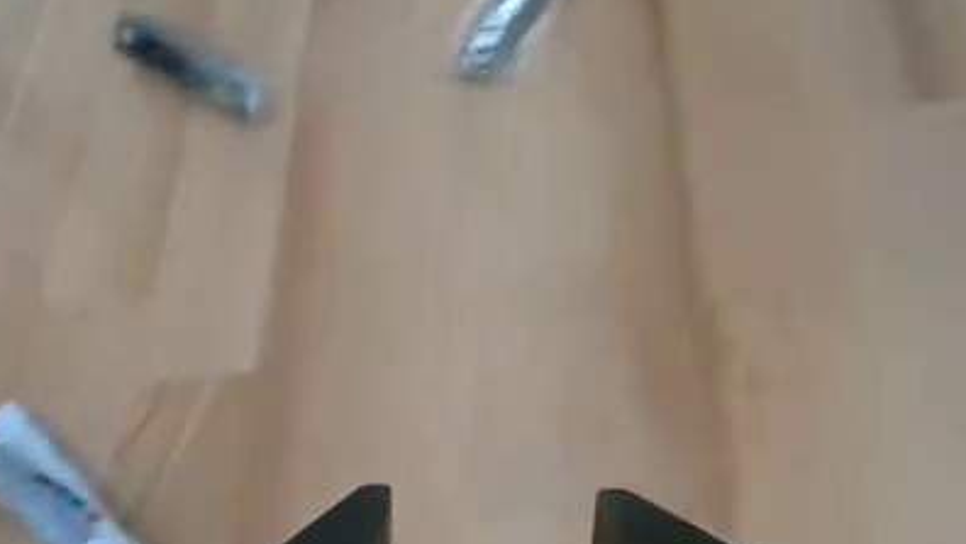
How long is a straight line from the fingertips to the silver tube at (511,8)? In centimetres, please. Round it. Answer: 23 centimetres
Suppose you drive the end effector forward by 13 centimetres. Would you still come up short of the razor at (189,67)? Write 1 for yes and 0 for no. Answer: 1
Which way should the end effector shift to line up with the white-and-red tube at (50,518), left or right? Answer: Left
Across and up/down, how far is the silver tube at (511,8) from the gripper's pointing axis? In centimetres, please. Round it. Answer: Right by 2 centimetres; up by 8 centimetres
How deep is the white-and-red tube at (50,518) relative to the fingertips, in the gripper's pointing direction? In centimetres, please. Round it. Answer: 10 centimetres
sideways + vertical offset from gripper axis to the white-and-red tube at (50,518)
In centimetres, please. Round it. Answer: Left by 12 centimetres; down by 6 centimetres
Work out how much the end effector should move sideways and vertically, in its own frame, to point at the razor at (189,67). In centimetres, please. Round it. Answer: Left by 11 centimetres; up by 6 centimetres
